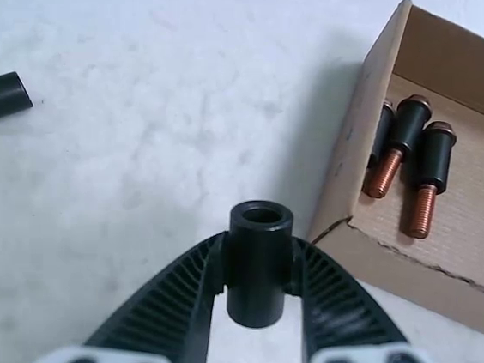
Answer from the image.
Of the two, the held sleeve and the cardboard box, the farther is the cardboard box.
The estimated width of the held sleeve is 2.1 centimeters.
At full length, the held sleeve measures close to 4.1 centimeters.
